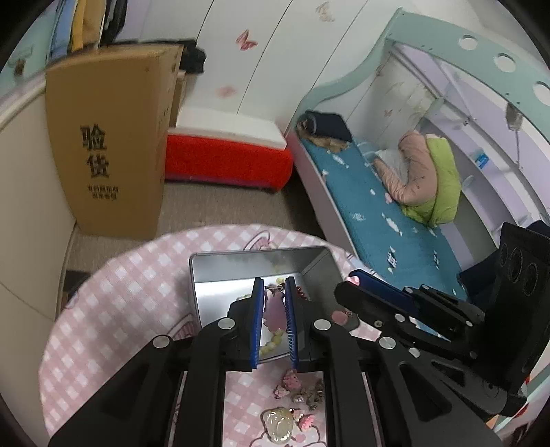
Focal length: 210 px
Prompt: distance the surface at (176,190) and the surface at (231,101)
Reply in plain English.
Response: About 65.8 cm, straight-line.

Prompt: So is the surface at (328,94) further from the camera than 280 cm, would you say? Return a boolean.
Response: False

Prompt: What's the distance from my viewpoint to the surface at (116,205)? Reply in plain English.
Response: Maybe 70.1 cm.

